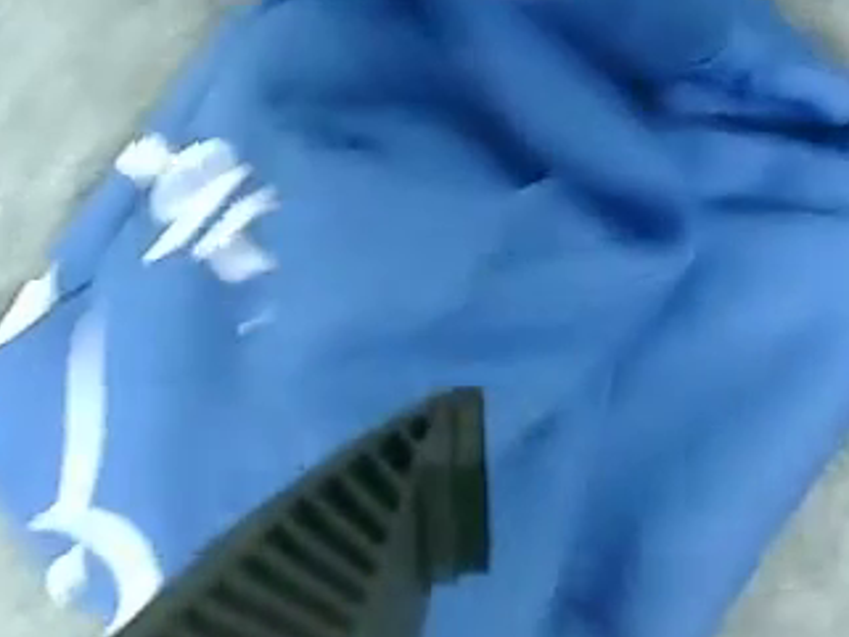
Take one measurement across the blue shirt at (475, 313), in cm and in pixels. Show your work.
True span: about 13.8 cm
Endpoints: (172, 82), (772, 539)
Apparent span = sqrt((772 - 172)^2 + (539 - 82)^2) = 754 px
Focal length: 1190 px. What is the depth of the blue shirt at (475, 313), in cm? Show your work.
Depth = focal length * true span / apparent span = 1190 * 13.8 / 754 = 21.8 cm
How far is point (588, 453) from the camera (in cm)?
20.9
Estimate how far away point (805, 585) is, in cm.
23.0
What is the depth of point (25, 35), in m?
0.23
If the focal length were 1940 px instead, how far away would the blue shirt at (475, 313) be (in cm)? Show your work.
Depth = focal length * true span / apparent span = 1940 * 13.8 / 754 = 35.5 cm
